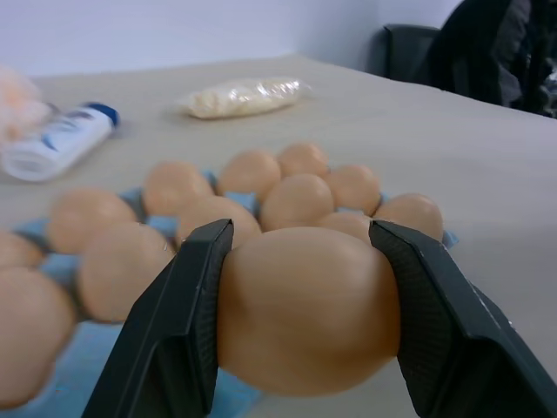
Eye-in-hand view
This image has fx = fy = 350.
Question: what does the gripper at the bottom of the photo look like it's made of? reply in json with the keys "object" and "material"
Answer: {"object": "gripper", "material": "black plastic"}

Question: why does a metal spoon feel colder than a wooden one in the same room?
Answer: metal conducts heat away from your hand faster than wood does, so it feels colder even at the same temperature.

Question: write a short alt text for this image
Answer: a black gripper holds a tan egg in front of more eggs on a pale tabletop.

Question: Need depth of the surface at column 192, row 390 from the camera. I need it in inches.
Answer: 2.5

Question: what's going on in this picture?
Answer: a gripper with black jaws is holding an egg up close, with a group of similar eggs on something blue behind it and a white bottle and a clear plastic packet further back on the table.

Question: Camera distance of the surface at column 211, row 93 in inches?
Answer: 16.1

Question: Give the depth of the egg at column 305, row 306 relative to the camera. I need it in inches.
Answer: 2.8

